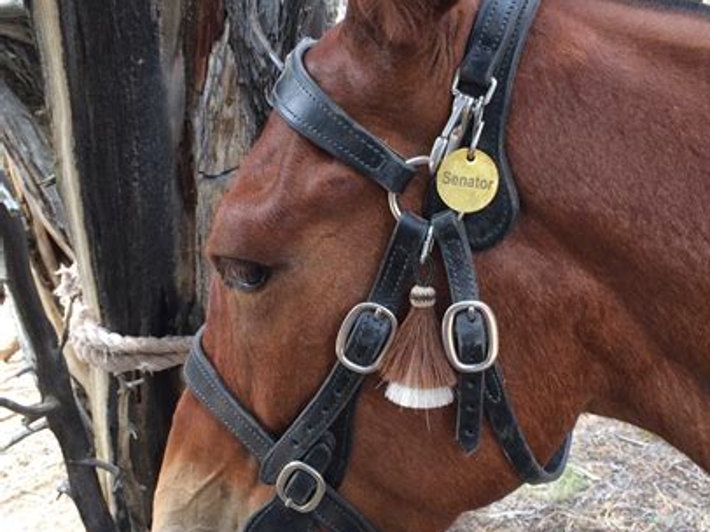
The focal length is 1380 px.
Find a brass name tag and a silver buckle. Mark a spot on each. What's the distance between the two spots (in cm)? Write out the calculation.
Brass name tag: pixel (467, 181), depth ≈ 108.4 cm
Silver buckle: pixel (450, 335), depth ≈ 110.5 cm
Difference in the image plane ≈ 12.3 cm
Depth difference = 110.5 - 108.4 = 2.1 cm
Total distance = sqrt(difference in the image plane^2 + depth difference^2) = sqrt(12.3^2 + 2.1^2) = 12.5 cm
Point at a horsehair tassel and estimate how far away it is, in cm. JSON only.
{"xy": [418, 357], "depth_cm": 112.3}
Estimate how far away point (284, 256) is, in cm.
113.6
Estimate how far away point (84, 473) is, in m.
1.459
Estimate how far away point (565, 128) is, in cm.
109.8
